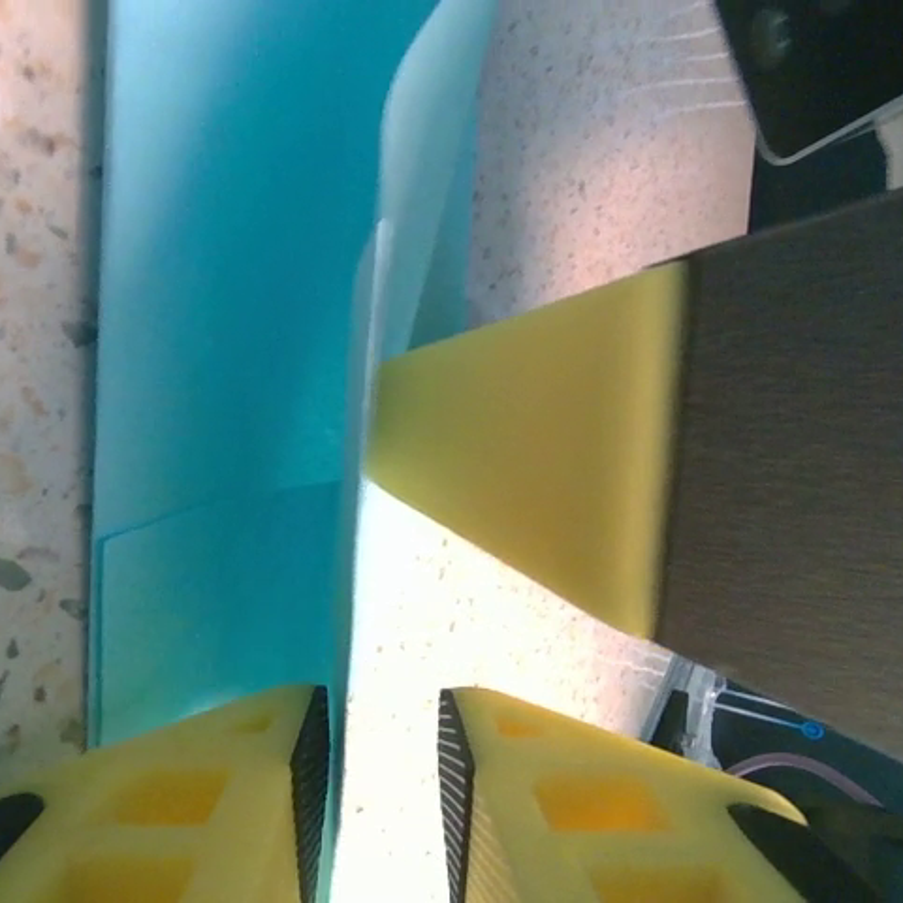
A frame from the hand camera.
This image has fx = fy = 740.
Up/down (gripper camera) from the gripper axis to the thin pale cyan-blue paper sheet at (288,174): Up
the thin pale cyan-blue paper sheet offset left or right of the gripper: Left 0.6 in
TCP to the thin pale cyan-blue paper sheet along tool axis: 1.7 in
